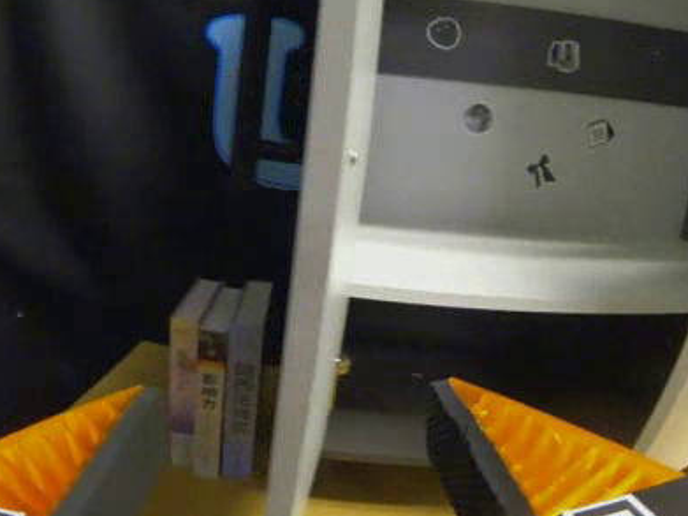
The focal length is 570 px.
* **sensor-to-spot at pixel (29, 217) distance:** 35.4 inches.
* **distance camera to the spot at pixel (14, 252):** 35.4 inches.
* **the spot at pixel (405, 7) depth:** 26.4 inches.
